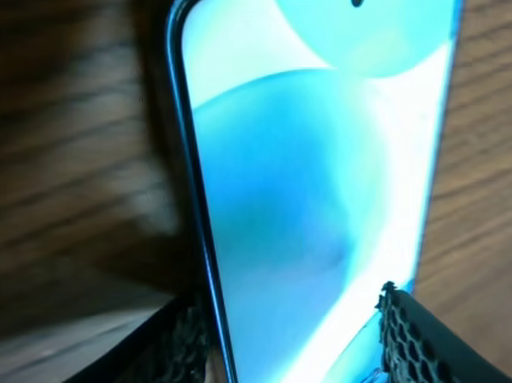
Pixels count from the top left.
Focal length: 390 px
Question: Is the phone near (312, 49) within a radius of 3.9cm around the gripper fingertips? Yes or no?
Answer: No

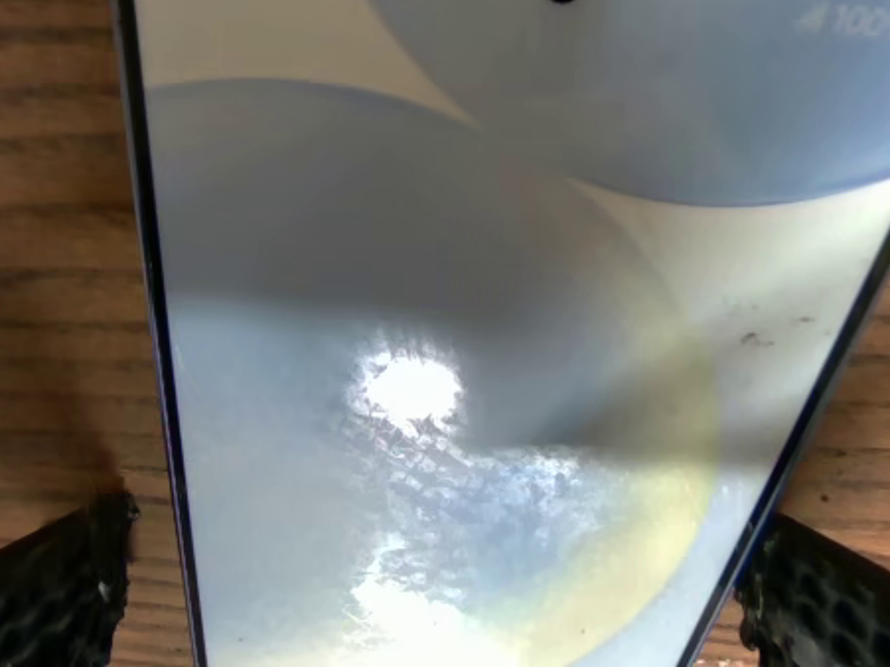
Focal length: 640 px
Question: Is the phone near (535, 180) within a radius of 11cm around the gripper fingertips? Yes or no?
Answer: Yes

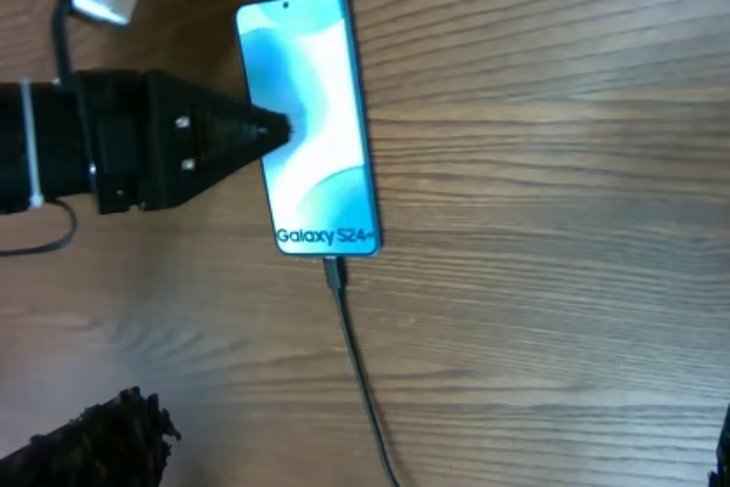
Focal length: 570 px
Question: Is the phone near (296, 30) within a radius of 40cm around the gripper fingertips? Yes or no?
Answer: Yes

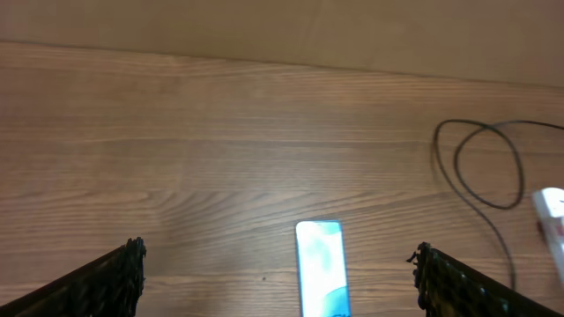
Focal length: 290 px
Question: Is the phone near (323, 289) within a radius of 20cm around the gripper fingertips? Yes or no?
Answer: No

